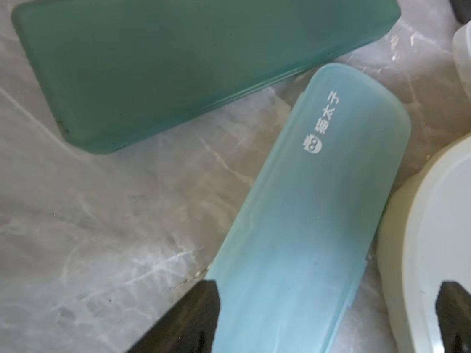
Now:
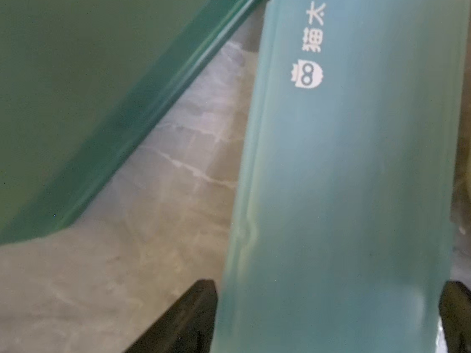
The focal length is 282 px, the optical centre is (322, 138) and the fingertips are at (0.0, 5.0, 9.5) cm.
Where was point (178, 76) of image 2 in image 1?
[232, 96]
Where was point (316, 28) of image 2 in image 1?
[325, 120]
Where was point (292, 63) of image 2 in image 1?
[306, 135]
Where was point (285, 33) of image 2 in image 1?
[308, 116]
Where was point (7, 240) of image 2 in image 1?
[85, 147]
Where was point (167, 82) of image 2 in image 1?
[225, 97]
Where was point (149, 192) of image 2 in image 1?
[181, 159]
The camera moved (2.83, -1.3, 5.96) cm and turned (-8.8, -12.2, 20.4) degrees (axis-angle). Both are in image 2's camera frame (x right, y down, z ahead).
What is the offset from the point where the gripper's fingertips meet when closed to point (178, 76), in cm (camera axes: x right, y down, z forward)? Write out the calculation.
Same point in image 1: (232, 96)
Lens distortion: small
With the camera's turn undone = (232, 96) rotated by (8.8, 12.2, -20.4) degrees = (276, 78)
Disparity in x = 276 - 178 = 98 px
Pixels from centre = 276 - 322 = -46 px
Depth = (focal length * move right - pixels from centre * move ahead) / disparity = (282 * 2.83 - (-46) * 5.96) / 98 = (798.06 - (-274.16)) / 98 = 1072.22 / 98 = 10.9 cm
Right of the camera = (x - centre x) * depth / focal length = (178 - 322) * 10.9 / 282 = -5.6 cm
Down from the camera = (y - centre y) * depth / focal length = (76 - 138) * 10.9 / 282 = -2.4 cm
Offset = (right, down, depth) - fingertips = (-5.6, -2.4, 10.9) - (0.0, 5.0, 9.5) = (-5.6, -7.4, 1.4) cm
Would the fingertips close on that exact spot? no
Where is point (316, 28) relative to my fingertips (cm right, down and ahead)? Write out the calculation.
Same point in image 1: (325, 120)
Lens distortion: small
With the camera's turn undone = (325, 120) rotated by (8.8, 12.2, -20.4) degrees = (371, 65)
Disparity in x = 371 - 316 = 55 px
Pixels from centre = 371 - 322 = 49 px
Depth = (focal length * move right - pixels from centre * move ahead) / disparity = (282 * 2.83 - 49 * 5.96) / 55 = (798.06 - 292.04) / 55 = 506.02 / 55 = 9.2 cm
Right of the camera ~ -0.2 cm
Down from the camera ~ -3.3 cm
Offset = (right, down, depth) - fingertips = (-0.2, -3.3, 9.2) - (0.0, 5.0, 9.5) = (-0.2, -8.3, -0.3) cm
Would the fingertips close on that exact spot? no
